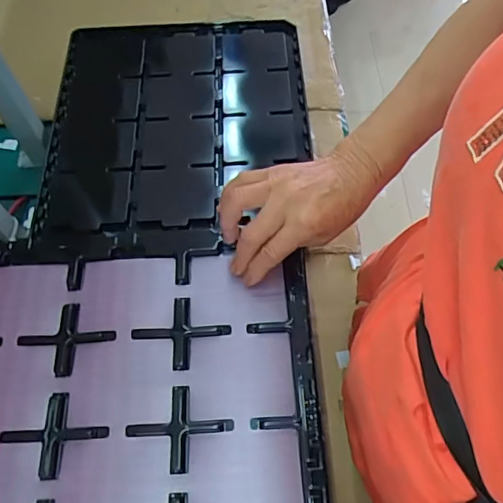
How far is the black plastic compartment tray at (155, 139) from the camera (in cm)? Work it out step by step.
Opposite edges: (48, 151), (312, 151)
True size ≈ 36.0 cm
Size in pixels = 312 - 48 = 264 px
Focal length ≈ 470 px
Distance from the camera = focal length · true size / size in pixels = 470 · 36.0 / 264 = 64.1 cm
